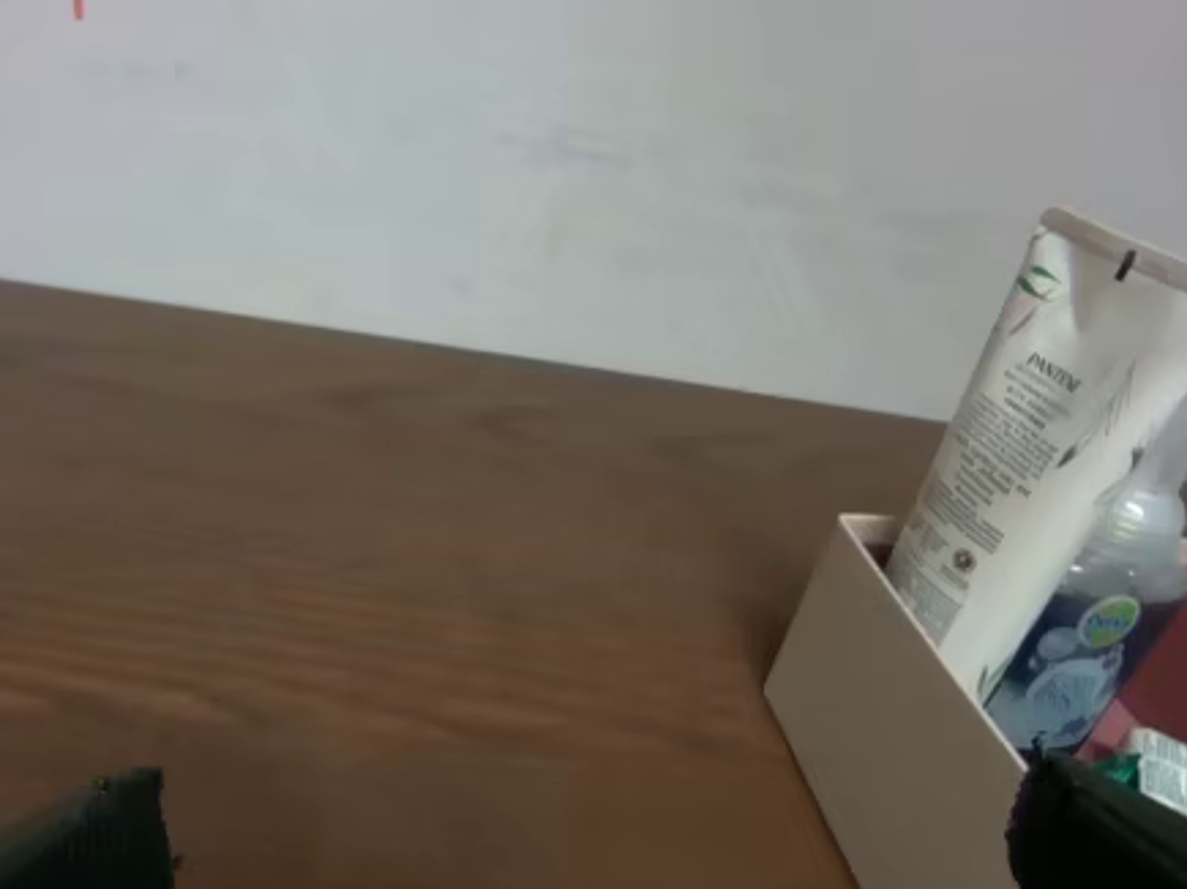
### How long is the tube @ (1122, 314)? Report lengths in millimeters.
Somewhere around 128 mm.

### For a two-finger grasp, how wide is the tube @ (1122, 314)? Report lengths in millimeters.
53 mm, roughly.

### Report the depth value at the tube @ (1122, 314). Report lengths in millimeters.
Estimated at 244 mm.

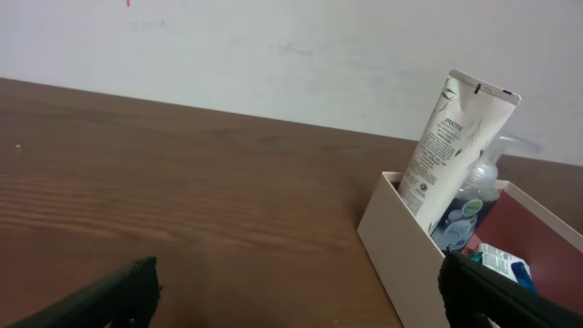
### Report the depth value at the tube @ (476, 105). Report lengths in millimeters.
Estimated at 244 mm.

